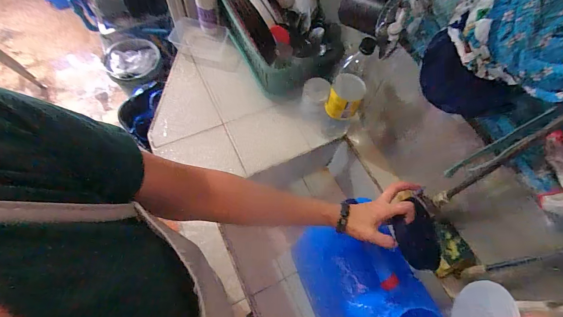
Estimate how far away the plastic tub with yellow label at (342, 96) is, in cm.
73.1
